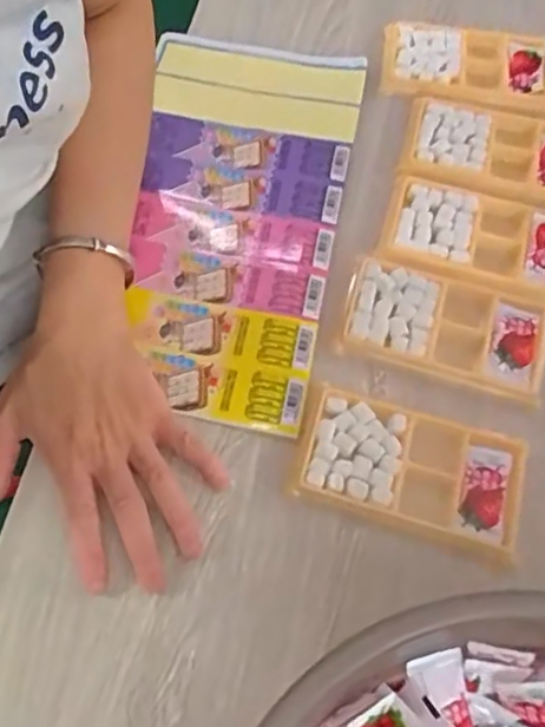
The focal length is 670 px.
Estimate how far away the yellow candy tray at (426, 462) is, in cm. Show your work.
Endpoints: (298, 442), (521, 505)
Actual span ~ 13.9 cm
Apparent span = sqrt((521 - 298)**2 + (505 - 442)**2) = 232 px
Distance = focal length * actual span / apparent span = 670 * 13.9 / 232 = 40.1 cm
